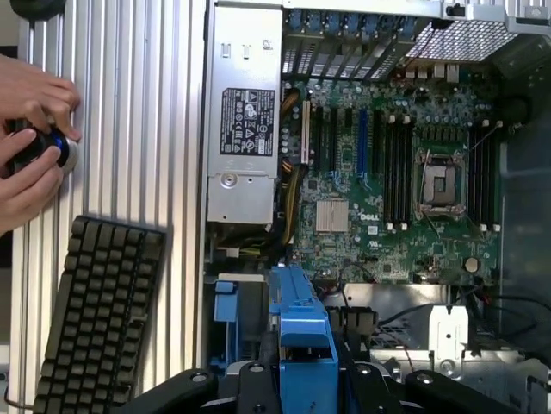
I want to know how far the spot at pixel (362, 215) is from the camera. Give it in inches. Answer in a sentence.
From where the picture was taken, the spot at pixel (362, 215) is about 19 inches away.

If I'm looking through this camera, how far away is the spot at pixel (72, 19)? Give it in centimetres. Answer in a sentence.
Along the camera's viewing axis, the spot at pixel (72, 19) is 48 centimetres out.

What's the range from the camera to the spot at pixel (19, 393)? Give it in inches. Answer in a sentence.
From where the picture was taken, the spot at pixel (19, 393) is about 19 inches away.

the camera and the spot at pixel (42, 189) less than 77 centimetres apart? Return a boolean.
true

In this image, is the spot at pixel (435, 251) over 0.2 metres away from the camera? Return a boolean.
true

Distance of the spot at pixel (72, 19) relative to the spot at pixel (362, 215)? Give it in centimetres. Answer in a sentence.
A string stretched from the spot at pixel (362, 215) to the spot at pixel (72, 19) would measure 50 centimetres.

